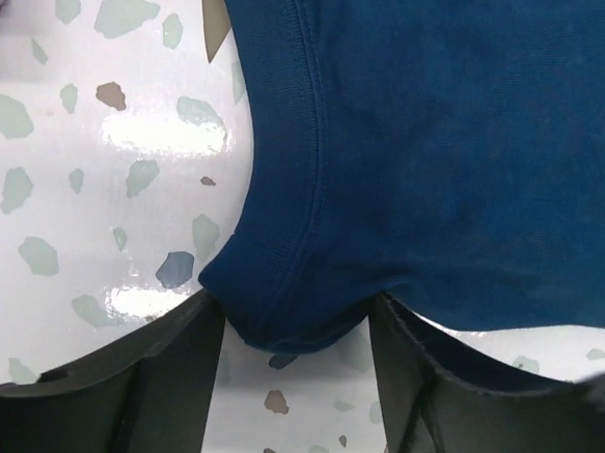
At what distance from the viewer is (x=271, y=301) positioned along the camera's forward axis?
0.466 feet

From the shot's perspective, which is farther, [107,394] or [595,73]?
[595,73]

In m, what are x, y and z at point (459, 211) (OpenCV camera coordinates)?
(0.057, -0.005, 0.144)

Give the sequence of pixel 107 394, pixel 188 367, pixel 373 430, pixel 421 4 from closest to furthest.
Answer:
pixel 107 394, pixel 188 367, pixel 421 4, pixel 373 430

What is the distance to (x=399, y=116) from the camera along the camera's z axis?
14.3 cm

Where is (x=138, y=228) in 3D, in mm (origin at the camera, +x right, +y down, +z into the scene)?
(-60, 1, 149)

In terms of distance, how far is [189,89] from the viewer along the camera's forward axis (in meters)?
0.144

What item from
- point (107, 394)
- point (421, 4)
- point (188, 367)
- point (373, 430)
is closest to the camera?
point (107, 394)

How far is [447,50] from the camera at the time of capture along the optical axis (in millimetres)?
142

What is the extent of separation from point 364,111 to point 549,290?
96 mm

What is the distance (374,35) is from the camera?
14.1 centimetres

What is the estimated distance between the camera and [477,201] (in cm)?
14.4

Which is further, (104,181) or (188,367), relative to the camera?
(104,181)

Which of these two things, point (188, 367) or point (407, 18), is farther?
point (407, 18)

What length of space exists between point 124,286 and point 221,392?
55mm

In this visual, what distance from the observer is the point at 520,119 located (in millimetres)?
145

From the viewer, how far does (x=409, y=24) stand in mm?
141

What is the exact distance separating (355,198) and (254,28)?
0.069 m

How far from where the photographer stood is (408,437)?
0.291ft

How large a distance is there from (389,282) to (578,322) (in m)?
0.082

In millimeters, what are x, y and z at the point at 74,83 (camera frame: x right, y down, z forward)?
(-79, -50, 143)

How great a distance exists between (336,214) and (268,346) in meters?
0.055

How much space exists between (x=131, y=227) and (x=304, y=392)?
0.091 meters
